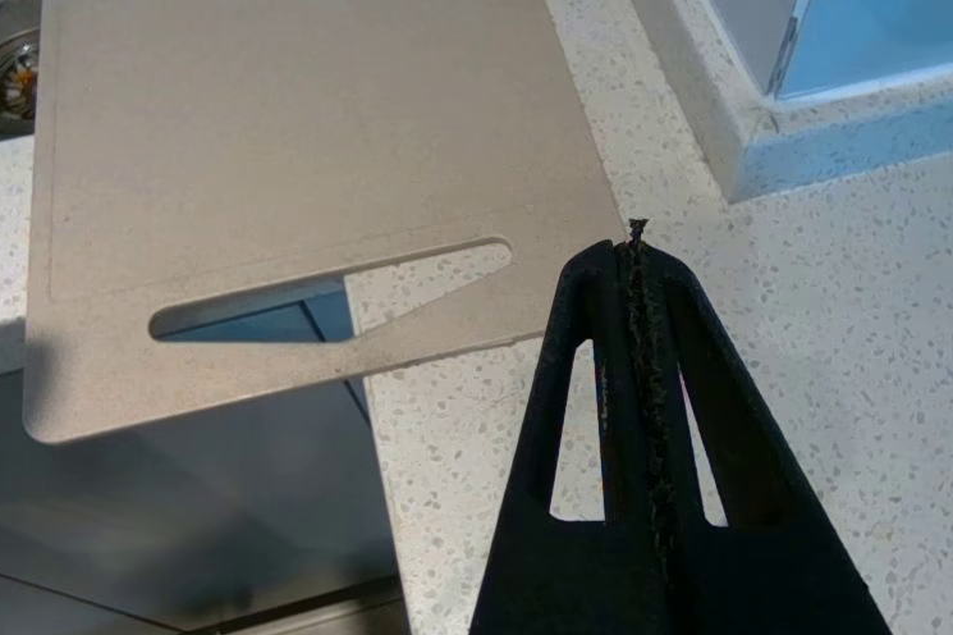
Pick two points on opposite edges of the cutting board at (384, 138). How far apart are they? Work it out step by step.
Real size ≈ 26.4 cm
Endpoints: (36, 138), (591, 138)
Apparent size = 591 - 36 = 555 px
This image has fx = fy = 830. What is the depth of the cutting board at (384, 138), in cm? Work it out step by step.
Depth = focal length × real size / apparent size = 830 × 26.4 / 555 = 39.5 cm
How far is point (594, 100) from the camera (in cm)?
39.7
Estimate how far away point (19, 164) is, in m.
0.389
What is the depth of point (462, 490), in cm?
31.2
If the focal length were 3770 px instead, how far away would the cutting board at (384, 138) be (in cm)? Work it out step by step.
Depth = focal length × real size / apparent size = 3770 × 26.4 / 555 = 179.3 cm
